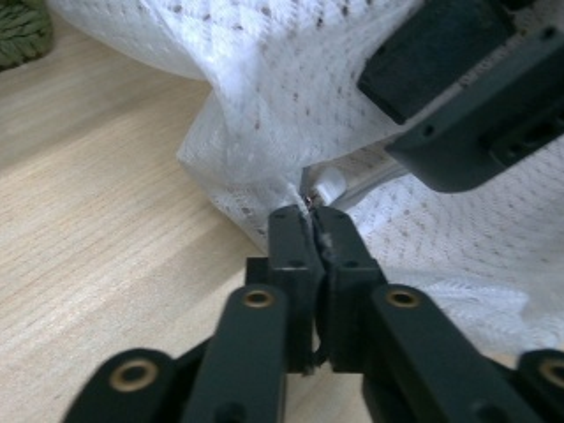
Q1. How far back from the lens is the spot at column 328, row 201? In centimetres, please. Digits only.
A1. 10.9

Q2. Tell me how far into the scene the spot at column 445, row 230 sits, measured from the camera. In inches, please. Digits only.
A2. 5.2

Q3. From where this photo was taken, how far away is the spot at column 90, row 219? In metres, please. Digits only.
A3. 0.109

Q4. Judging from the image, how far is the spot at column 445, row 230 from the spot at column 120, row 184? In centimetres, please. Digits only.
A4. 10.8

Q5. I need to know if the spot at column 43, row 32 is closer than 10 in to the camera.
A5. yes

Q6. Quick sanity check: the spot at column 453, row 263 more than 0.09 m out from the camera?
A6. yes

